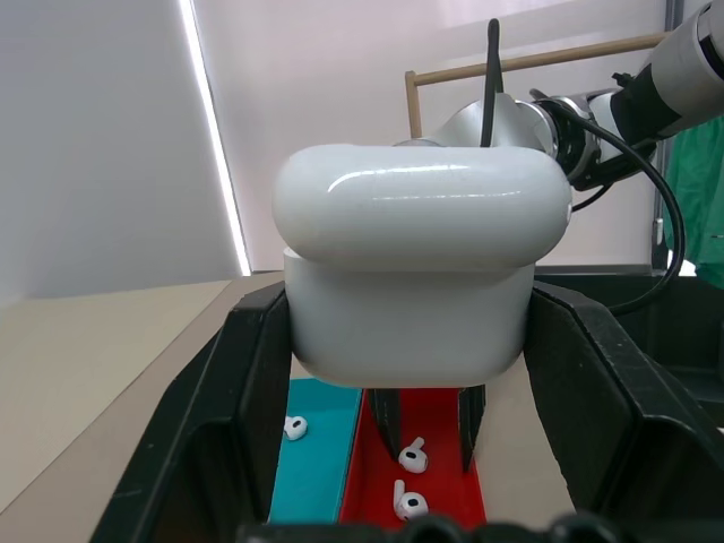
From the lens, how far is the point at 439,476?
0.277m

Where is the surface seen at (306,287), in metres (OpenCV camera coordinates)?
(-0.011, 0.003, 0.087)

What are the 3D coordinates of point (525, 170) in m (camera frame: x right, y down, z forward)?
(0.027, -0.017, 0.073)

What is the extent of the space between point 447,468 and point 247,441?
251 millimetres

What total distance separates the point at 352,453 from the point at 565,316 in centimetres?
21.2

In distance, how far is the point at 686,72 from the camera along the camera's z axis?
0.879 feet

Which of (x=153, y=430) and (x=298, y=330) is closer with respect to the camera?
(x=153, y=430)

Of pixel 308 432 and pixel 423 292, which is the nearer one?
pixel 423 292

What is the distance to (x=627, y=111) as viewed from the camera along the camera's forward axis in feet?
1.012

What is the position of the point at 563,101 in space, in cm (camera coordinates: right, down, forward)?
(14.3, -12.2, 31.2)

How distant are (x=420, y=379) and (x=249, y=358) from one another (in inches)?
1.51

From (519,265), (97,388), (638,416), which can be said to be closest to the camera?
(638,416)

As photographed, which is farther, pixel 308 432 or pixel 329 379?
pixel 308 432

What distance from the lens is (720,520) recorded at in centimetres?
5.2

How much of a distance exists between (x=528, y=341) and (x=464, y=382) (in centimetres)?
1.7

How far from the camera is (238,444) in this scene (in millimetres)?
63

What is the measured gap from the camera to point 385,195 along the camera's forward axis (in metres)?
0.072

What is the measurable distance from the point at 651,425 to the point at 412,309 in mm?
43

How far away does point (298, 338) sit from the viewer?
0.093 meters

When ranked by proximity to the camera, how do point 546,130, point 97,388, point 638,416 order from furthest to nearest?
point 97,388 → point 546,130 → point 638,416

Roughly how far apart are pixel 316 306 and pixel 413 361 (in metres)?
0.023

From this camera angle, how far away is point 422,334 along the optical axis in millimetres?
89

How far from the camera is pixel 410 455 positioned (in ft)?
0.960
